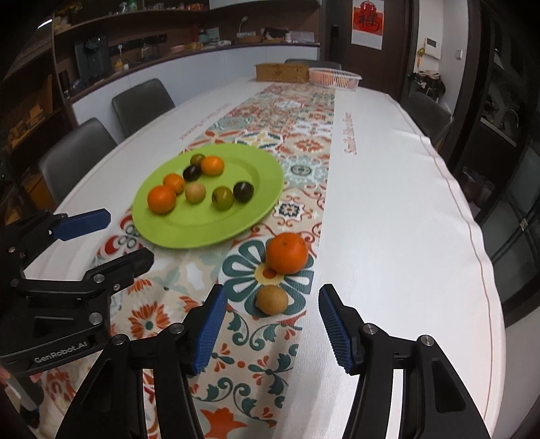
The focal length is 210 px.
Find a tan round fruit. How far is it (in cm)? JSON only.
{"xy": [272, 299], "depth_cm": 16.6}
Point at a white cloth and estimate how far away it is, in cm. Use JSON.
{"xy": [405, 203], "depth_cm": 26.9}
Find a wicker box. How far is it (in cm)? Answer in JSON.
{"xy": [282, 72], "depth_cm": 78.9}
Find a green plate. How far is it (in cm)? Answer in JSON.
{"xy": [265, 180], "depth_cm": 27.3}
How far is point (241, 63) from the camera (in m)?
1.487
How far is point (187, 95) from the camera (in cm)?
122.7
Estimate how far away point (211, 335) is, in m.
0.085
